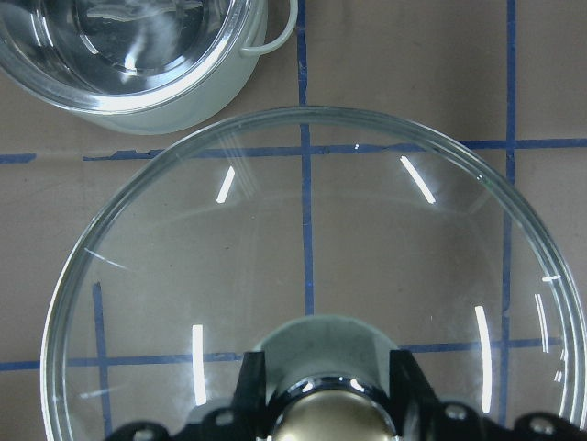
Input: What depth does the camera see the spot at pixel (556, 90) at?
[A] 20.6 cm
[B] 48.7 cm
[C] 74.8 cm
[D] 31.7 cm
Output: B
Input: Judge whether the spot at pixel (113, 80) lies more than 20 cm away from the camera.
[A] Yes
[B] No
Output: A
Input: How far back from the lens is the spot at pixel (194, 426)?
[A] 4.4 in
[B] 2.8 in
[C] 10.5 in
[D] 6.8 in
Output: A
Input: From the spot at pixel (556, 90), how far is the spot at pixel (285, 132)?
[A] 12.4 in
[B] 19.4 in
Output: A
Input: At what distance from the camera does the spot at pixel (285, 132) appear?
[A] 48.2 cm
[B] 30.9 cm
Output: A
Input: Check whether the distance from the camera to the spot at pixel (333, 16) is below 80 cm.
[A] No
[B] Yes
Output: B
